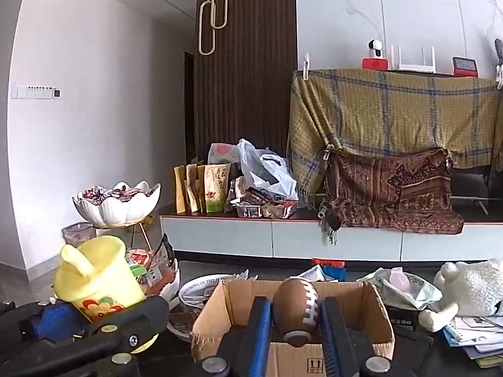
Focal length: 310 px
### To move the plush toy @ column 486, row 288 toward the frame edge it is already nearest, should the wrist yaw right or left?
left

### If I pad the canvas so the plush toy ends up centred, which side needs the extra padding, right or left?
right

